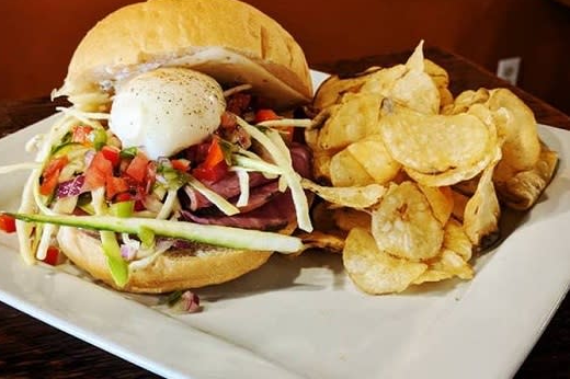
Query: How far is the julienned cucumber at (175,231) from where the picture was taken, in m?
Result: In this image, the depth of the julienned cucumber at (175,231) is roughly 0.524 meters.
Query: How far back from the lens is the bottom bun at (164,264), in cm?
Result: The camera sees the bottom bun at (164,264) at a depth of 52.7 centimeters.
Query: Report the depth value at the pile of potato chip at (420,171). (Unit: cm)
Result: Along the camera's viewing axis, the pile of potato chip at (420,171) is 53.6 centimeters out.
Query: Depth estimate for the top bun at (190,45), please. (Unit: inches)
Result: In camera coordinates, the top bun at (190,45) has a depth of 22.2 inches.
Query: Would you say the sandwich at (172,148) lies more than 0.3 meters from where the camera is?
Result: yep
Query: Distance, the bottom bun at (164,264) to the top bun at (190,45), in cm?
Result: From the bottom bun at (164,264) to the top bun at (190,45) it is 10.7 centimeters.
